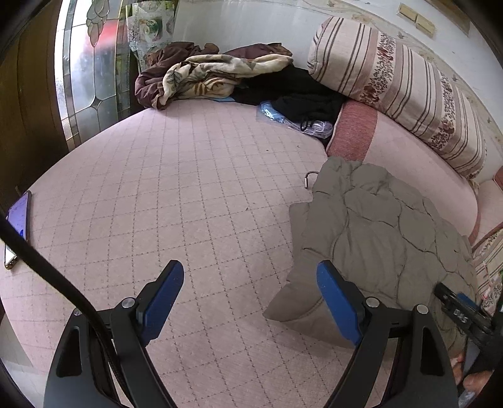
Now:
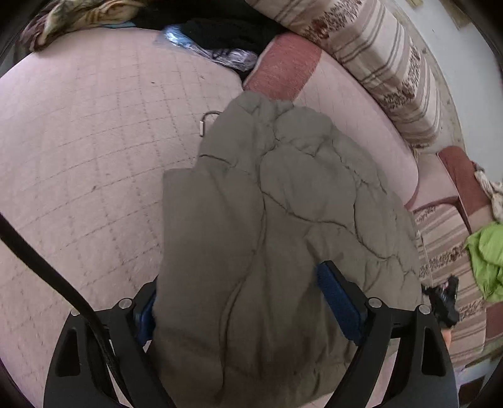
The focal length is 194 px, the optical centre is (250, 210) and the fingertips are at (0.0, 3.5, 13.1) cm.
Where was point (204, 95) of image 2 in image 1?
[302, 160]
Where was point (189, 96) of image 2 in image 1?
[293, 161]
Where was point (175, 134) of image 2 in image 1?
[290, 186]
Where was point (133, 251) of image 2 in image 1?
[272, 244]
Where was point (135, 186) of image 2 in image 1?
[272, 212]
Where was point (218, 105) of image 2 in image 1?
[313, 167]
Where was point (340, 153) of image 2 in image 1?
[393, 191]
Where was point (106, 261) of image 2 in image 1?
[255, 247]
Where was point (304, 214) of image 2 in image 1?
[367, 217]
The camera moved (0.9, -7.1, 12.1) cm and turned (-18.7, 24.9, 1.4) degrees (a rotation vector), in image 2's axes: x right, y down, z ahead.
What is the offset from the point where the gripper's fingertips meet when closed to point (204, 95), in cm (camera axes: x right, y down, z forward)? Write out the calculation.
Match in image 1: (302, 160)
Lens distortion: too large to triangulate
Depth: about 26.8 cm
Right of the camera: about -7.4 cm
Down from the camera: about -18.5 cm
Offset = (right, down, depth) - fingertips = (-7.4, -18.5, 26.8) - (0.0, 3.5, 13.1) = (-7.4, -22.0, 13.7) cm
Is that point where the fingertips would close? no
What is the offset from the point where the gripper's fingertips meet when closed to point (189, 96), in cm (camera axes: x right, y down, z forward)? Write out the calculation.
Match in image 1: (293, 161)
Lens distortion: too large to triangulate
Depth: about 24.7 cm
Right of the camera: about -9.3 cm
Down from the camera: about -17.3 cm
Offset = (right, down, depth) - fingertips = (-9.3, -17.3, 24.7) - (0.0, 3.5, 13.1) = (-9.3, -20.8, 11.6) cm
Is that point where the fingertips would close? no
